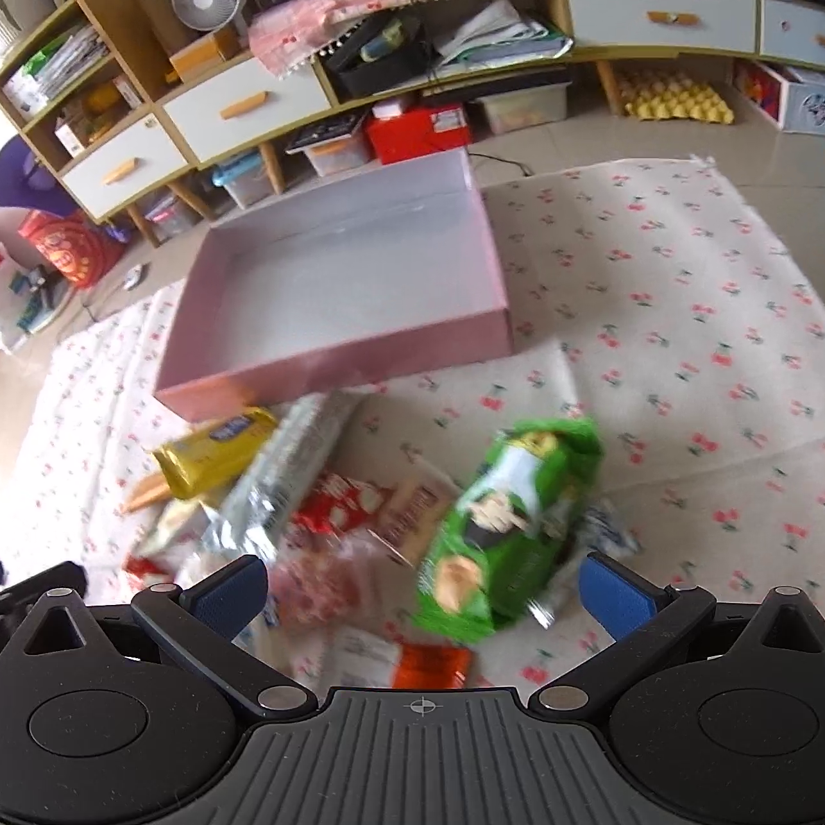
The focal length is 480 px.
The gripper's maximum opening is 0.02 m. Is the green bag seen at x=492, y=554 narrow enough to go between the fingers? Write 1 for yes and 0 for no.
0
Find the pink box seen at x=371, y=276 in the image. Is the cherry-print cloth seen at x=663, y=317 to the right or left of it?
right
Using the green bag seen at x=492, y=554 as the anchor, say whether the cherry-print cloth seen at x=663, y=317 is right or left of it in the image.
right
